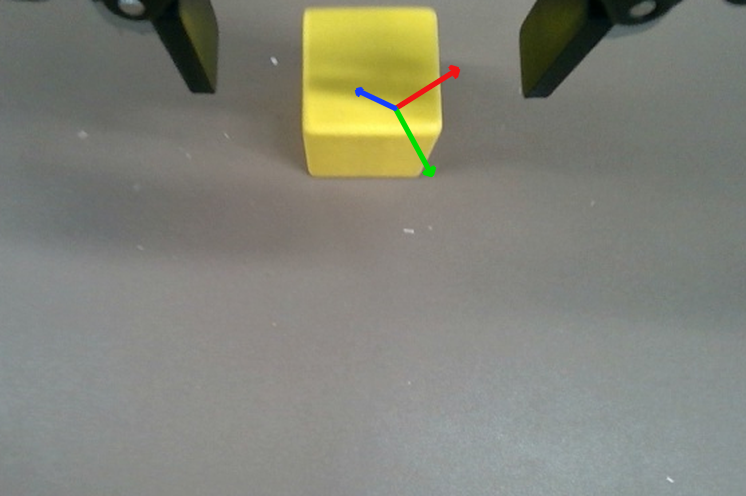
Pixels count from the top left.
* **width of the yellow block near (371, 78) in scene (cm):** 5
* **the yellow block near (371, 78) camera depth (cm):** 19
